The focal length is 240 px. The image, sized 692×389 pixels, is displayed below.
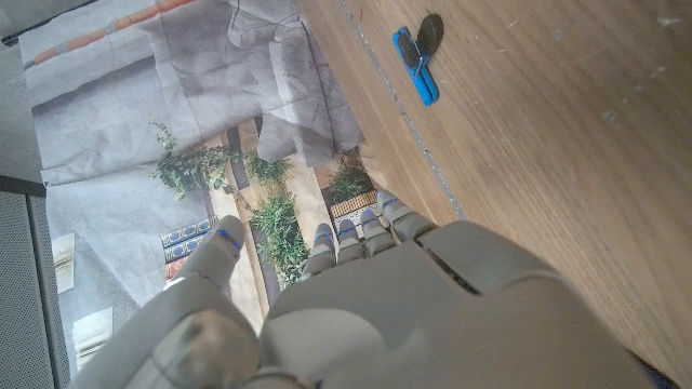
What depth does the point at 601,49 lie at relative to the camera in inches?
4.29

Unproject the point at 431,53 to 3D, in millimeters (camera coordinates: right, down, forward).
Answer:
(81, -120, 216)

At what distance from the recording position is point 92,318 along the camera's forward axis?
537mm

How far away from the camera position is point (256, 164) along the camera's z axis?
58.4cm

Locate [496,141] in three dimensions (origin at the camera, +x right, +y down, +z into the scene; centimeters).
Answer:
(12.4, -4.3, 19.2)

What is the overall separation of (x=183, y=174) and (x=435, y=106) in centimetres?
59.1

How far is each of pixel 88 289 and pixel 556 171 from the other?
849 millimetres

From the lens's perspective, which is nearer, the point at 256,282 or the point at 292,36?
the point at 256,282

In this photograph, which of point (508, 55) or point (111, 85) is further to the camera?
point (111, 85)

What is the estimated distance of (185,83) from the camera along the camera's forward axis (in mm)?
669

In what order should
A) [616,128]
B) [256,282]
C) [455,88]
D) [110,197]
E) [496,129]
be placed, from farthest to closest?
[110,197] > [256,282] > [455,88] > [496,129] > [616,128]

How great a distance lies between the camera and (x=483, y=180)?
0.228 meters

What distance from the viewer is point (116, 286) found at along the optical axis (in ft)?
1.823

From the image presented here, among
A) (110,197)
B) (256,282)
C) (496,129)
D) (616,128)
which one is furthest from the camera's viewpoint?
(110,197)

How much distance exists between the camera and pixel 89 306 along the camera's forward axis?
546 millimetres

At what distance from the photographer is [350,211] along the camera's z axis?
1.820 ft

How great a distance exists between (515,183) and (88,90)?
1.019 meters

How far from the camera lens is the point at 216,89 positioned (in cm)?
66.7

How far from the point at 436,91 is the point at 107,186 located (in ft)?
2.581

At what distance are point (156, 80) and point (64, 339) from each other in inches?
24.43

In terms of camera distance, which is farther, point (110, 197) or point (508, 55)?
point (110, 197)

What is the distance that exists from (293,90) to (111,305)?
0.633m

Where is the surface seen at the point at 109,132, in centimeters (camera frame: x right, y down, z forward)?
(-64.0, -17.3, 67.1)
